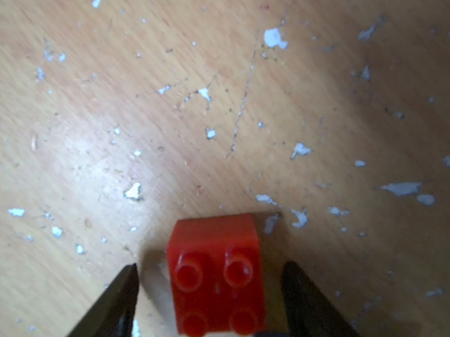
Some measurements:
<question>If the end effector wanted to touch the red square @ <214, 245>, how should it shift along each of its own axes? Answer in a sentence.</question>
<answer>Reaching the red square means the fingers travel 0.3 cm to the right, 2.4 cm up and 0.7 cm back.</answer>
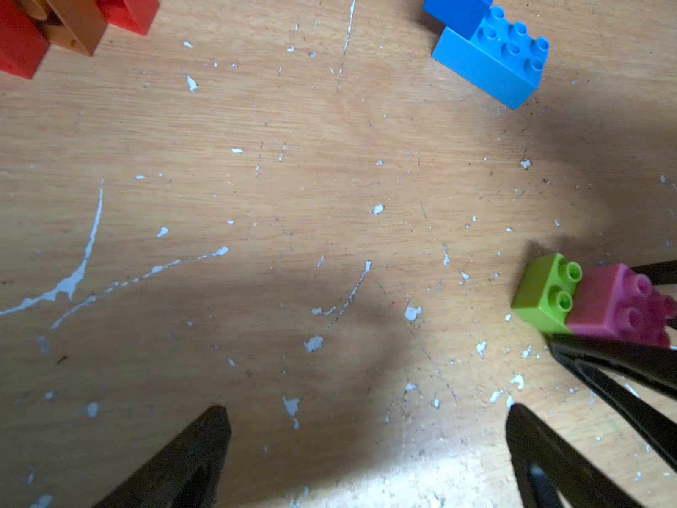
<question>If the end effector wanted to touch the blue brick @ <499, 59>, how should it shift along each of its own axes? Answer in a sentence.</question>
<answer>Reaching the blue brick @ <499, 59> means the fingers travel 7.9 cm to the right, 10.9 cm up and 13.0 cm forward.</answer>
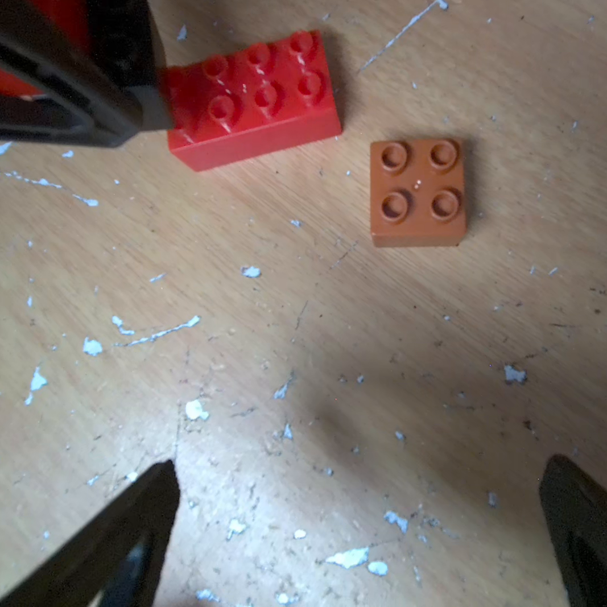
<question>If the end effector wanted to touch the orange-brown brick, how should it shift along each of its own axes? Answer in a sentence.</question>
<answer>Reaching the orange-brown brick means the fingers travel 2.2 cm to the right, 5.6 cm up and 6.6 cm forward.</answer>
